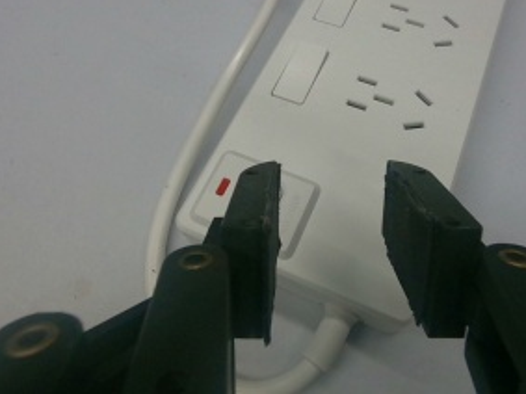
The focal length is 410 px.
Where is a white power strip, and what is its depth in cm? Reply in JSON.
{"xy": [387, 67], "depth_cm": 16.5}
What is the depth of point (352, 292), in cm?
12.8
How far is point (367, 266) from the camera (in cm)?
13.2
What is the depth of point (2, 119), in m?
0.189
